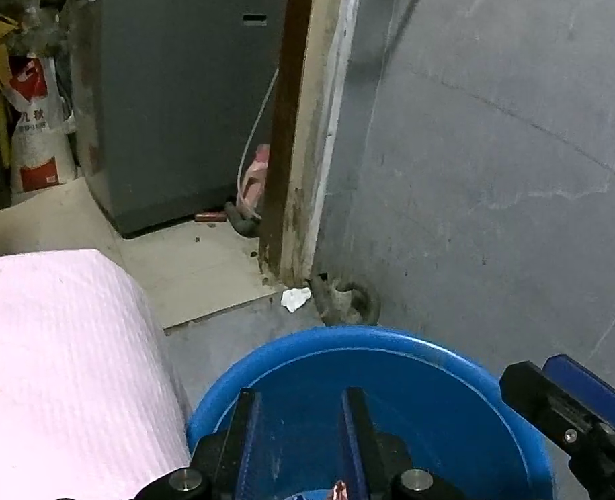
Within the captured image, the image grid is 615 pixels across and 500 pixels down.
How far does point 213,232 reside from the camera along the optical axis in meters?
1.175

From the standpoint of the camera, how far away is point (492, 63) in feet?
1.873

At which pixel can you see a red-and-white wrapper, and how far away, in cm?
(335, 499), 44.6 cm

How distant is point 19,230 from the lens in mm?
1091

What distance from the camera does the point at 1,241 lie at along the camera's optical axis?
1.037m

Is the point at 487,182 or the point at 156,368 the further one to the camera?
the point at 487,182

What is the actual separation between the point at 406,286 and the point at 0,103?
4.620 ft

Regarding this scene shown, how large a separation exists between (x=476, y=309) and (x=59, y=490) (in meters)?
0.725

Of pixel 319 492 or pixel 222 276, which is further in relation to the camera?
pixel 222 276

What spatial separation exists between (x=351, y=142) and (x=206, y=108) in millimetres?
422

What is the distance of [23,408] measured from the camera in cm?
14.3

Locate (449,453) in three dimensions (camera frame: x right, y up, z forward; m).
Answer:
(0.133, -0.184, 0.331)

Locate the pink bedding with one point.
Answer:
(11,381)

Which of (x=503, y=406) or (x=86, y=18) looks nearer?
(x=503, y=406)

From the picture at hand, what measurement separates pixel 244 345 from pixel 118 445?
726mm

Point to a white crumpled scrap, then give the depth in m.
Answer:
(294, 299), 0.971 m

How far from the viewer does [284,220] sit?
37.27 inches

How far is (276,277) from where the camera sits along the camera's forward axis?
1039 millimetres

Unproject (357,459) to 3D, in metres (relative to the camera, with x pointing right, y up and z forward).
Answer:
(0.011, -0.046, 0.082)

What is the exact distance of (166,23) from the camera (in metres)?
0.826
